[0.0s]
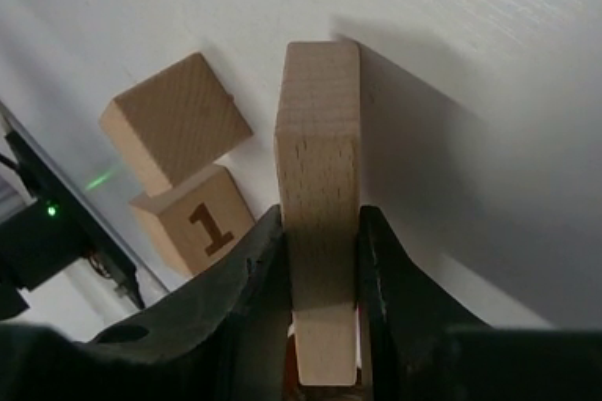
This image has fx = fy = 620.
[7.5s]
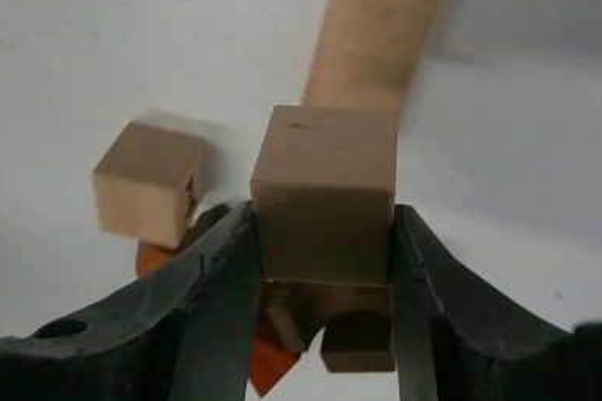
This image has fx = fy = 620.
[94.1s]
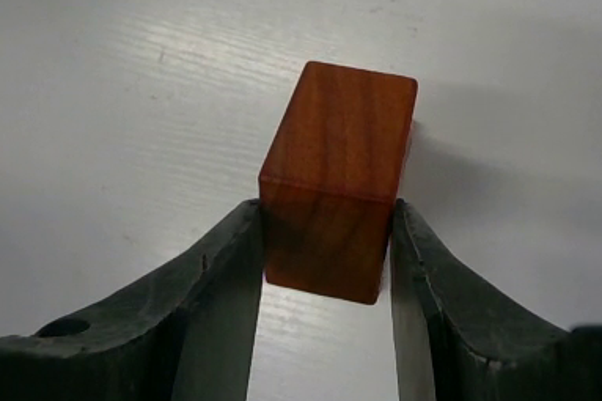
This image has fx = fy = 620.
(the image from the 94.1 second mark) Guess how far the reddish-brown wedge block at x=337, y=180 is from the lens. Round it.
5 inches.
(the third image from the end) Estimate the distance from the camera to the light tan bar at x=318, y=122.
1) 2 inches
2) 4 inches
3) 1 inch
2)
